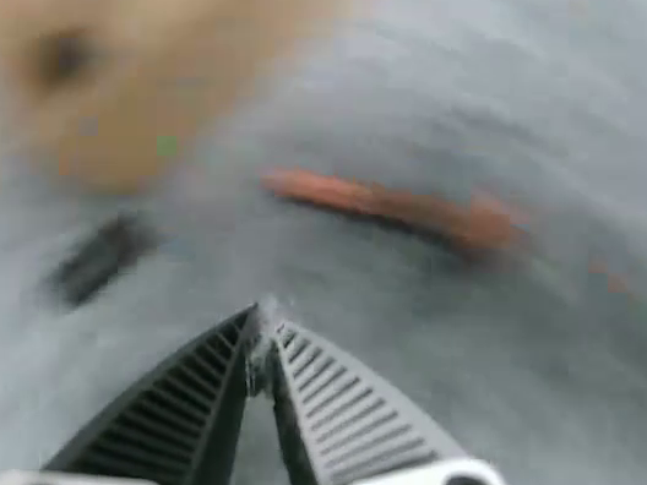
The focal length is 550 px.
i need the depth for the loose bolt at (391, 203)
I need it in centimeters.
16.6 cm.
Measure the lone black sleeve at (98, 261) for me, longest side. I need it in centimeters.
4.6 cm.
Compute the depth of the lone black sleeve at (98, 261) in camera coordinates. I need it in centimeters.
20.8 cm.
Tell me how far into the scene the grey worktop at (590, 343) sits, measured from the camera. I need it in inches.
5.5 in.
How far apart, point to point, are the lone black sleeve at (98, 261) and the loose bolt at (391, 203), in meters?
0.112 m.
